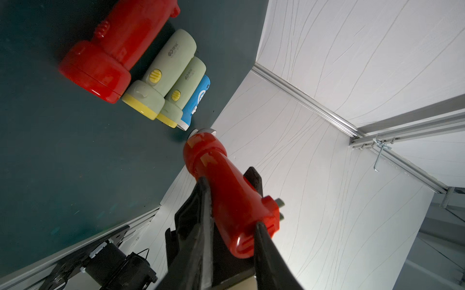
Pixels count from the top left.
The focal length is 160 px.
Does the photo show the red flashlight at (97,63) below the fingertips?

No.

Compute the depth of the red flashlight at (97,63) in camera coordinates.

13.2 centimetres.

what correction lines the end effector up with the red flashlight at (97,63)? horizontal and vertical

10.7 centimetres left, 8.0 centimetres up.

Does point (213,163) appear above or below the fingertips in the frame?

Above.

